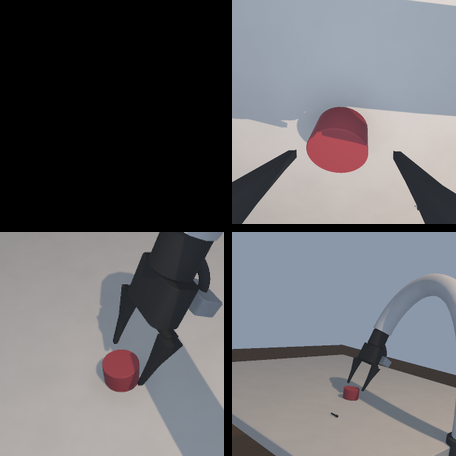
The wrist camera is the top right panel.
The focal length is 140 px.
- Depth to the cylinder at <339, 141>, please.
[A] 19.9 centimetres [B] 11.9 centimetres [C] 4.3 centimetres [D] 7.2 centimetres
- B
- Relative to the point at <334, 37>, how far back does the point at <404, 147> sit?
[A] 20.4 centimetres [B] 2.4 centimetres [C] 10.0 centimetres [D] 4.9 centimetres
- D
- Estimate, in the real 3D scene, the distance from the point at <232, 102> to the cylinder at <339, 141>.
[A] 12.3 centimetres [B] 7.5 centimetres [C] 4.5 centimetres
- A
- Depth of the point at <235, 48> from the viewer?
[A] 12.7 centimetres [B] 28.0 centimetres
- A
- From where the camera stands, is the point at <232, 102> or the point at <400, 48> closer?
[A] the point at <400, 48> [B] the point at <232, 102>
- A
- how far is the point at <400, 48> from the point at <404, 147> in real life
[A] 6.9 centimetres [B] 10.9 centimetres [C] 17.2 centimetres
- B
- How far does the camera sit from the point at <338, 167>?
[A] 13.7 centimetres [B] 28.1 centimetres
- A
- Please report the distance between the lens and the point at <413, 46>.
[A] 20.4 centimetres [B] 10.7 centimetres [C] 5.6 centimetres [D] 3.0 centimetres
- B
